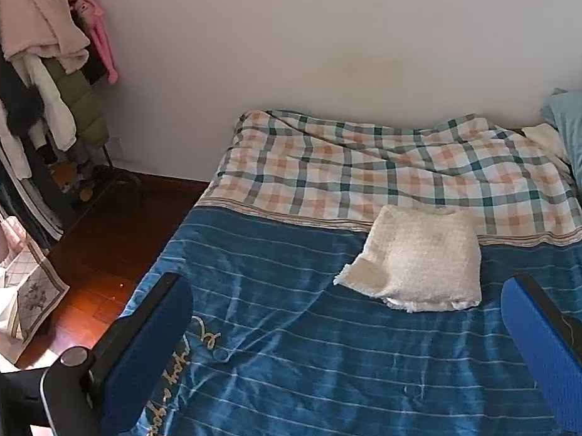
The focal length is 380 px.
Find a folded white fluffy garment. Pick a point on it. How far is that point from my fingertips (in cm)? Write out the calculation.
Where the fingertips would meet: pixel (344, 265), depth ≈ 13.1 cm
Folded white fluffy garment: pixel (420, 267), depth ≈ 72.8 cm
Forward = object depth - fingertip depth = 72.8 - 13.1 = 59.7 cm
Right of the fingertips ≈ 14.9 cm
Down from the fingertips ≈ 16.5 cm
Distance = √(forward² + right² + down²) = √(59.7² + 14.9² + 16.5²) = 63.7 cm
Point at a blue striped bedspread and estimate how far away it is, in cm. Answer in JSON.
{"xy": [342, 401], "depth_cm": 57.4}
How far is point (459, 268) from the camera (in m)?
0.715
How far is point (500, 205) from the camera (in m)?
0.920
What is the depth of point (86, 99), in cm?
113.1
